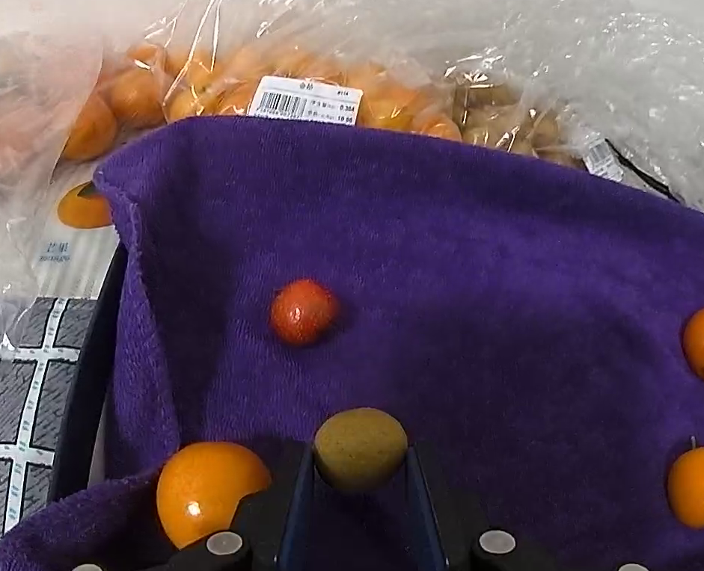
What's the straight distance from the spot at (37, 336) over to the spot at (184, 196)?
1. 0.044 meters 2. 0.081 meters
2.
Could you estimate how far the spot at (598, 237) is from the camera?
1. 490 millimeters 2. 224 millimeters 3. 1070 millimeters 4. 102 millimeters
2.
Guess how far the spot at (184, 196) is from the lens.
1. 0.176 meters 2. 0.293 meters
1.
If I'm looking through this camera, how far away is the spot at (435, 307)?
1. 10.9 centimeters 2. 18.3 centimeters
2.
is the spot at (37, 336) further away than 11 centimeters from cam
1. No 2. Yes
2.
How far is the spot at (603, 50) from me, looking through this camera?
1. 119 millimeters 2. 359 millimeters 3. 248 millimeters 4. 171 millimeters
3.
